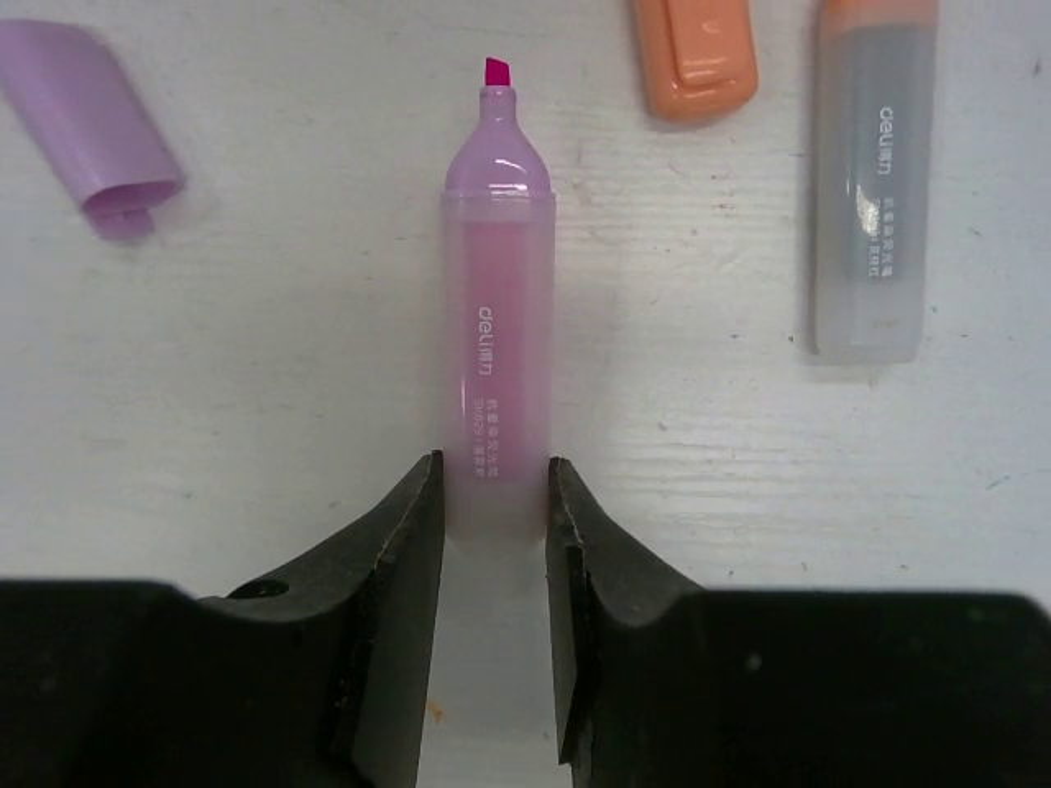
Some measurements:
What does the pink marker at pixel x=498, y=204 measure across?
22 mm.
Give the true size of the pink marker at pixel x=498, y=204 along its longest axis.
103 mm.
Give me the range from the camera to the purple cap at pixel x=74, y=99.
135 mm.
